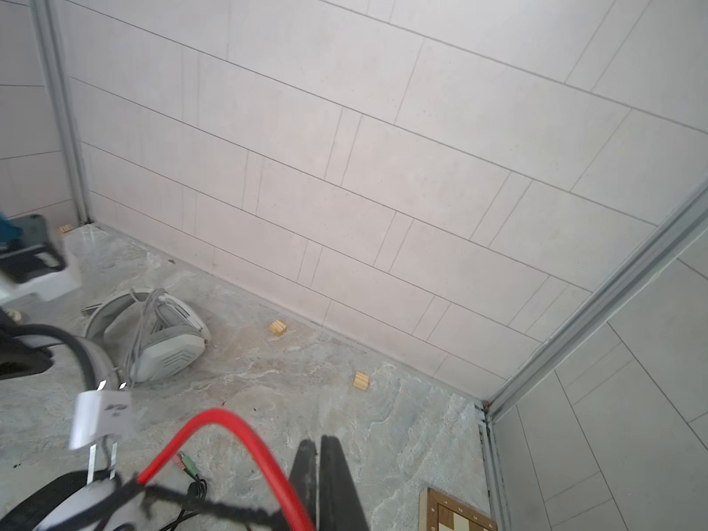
* **estimated depth of the spot at 350,235:** 0.668 m
* **shallower of the spot at 448,365 and the spot at 146,340:** the spot at 146,340
* **the spot at 20,205 depth value:** 0.622 m
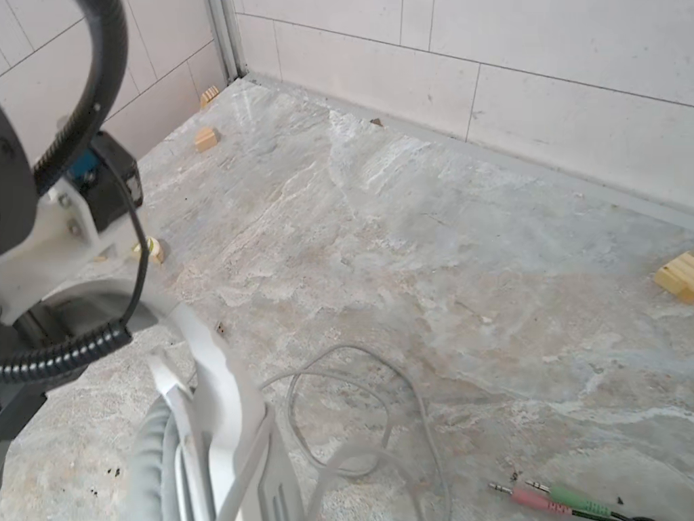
* **estimated depth of the spot at 343,519:** 0.341 m
* **shallower of the spot at 256,210 and the spot at 662,486:** the spot at 662,486
* **the spot at 490,81 depth value:** 0.573 m
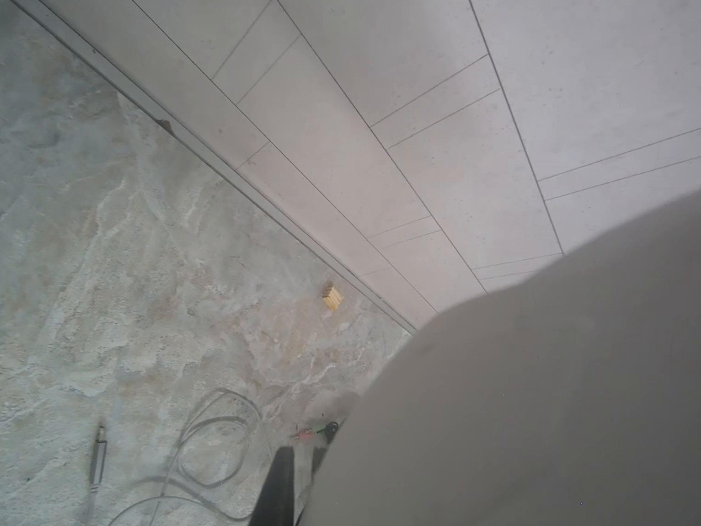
* **estimated depth of the spot at 187,517:** 0.306 m
* **shallower of the spot at 85,282 and the spot at 219,512:** the spot at 85,282
* **the spot at 171,259 depth value:** 0.350 m
